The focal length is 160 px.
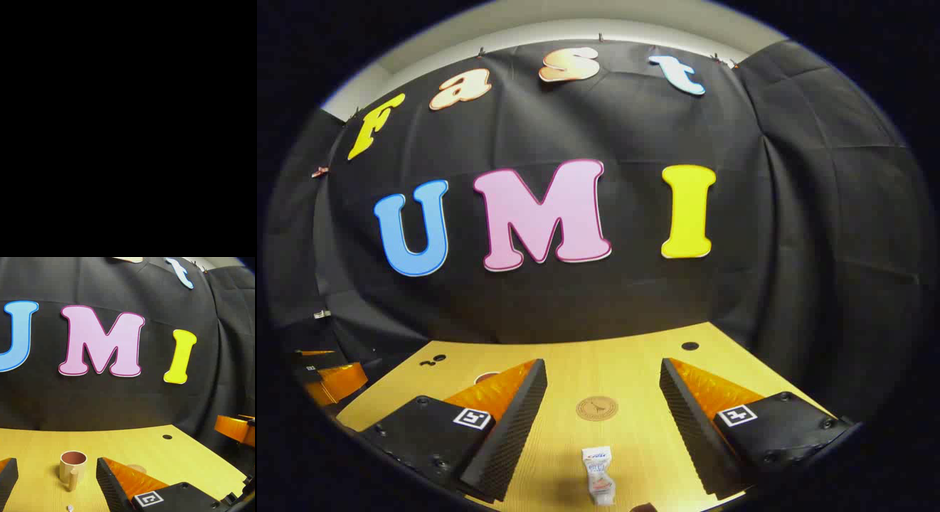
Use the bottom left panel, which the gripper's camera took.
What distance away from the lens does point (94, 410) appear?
26.72 inches

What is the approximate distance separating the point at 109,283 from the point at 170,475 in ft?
2.723

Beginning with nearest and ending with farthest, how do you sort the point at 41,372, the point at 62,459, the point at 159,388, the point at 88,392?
the point at 62,459 < the point at 41,372 < the point at 88,392 < the point at 159,388

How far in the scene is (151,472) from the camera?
19.17 inches

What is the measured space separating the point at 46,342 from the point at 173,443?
75.2 centimetres

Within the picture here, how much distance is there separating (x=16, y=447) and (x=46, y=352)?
0.426 metres

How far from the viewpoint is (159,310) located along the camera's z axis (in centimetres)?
66.6

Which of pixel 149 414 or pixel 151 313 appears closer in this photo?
pixel 151 313

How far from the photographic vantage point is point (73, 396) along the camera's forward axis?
0.623 metres

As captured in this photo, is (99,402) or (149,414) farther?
(149,414)

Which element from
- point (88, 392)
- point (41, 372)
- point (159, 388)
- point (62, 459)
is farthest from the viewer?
point (159, 388)

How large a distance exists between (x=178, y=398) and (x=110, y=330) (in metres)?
0.555

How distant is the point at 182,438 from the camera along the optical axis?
0.784 metres

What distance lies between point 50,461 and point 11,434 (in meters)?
0.248

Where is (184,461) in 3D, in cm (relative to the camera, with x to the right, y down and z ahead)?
(27.0, 33.5, 57.0)

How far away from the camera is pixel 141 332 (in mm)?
655

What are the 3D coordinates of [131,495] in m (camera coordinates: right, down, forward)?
(0.012, 0.079, 0.082)

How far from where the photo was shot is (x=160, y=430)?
0.840 metres

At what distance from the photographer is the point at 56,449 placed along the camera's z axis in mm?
513

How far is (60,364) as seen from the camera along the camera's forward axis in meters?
0.552

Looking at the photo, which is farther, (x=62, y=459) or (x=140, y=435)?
(x=140, y=435)

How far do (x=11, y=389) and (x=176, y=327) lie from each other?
813 mm

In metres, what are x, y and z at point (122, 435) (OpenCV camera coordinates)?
(-0.009, 0.268, 0.723)
